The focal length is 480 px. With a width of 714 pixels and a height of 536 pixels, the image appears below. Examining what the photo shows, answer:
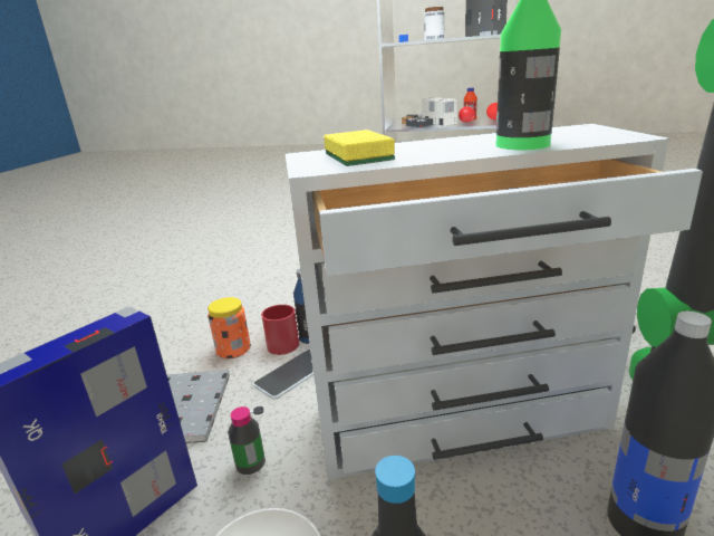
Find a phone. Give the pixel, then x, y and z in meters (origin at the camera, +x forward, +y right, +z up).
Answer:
(286,376), at (0.970, -0.144, -0.221)

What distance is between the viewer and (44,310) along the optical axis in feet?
4.411

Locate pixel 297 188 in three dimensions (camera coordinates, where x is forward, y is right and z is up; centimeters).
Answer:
(55.2, -6.9, 9.2)

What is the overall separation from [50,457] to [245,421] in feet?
0.839

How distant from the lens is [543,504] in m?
0.671

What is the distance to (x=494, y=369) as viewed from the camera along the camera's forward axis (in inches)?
27.10

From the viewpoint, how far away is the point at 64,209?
93.70 inches

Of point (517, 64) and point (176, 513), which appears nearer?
point (517, 64)

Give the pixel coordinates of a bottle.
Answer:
[245,441]

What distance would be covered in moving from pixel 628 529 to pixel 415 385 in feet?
1.042

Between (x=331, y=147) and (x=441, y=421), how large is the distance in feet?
1.396

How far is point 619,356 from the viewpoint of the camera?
0.733m

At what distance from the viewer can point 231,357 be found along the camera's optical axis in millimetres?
1052

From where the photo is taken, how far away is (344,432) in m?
0.702

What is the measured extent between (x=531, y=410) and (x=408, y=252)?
0.385 meters

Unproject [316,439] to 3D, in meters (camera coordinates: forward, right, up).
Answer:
(0.816, -0.070, -0.292)

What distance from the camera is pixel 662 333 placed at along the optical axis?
811 millimetres

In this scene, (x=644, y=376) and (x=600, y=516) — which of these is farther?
(x=600, y=516)

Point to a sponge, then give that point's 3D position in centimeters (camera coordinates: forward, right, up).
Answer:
(359, 147), at (58.0, 0.3, 14.6)
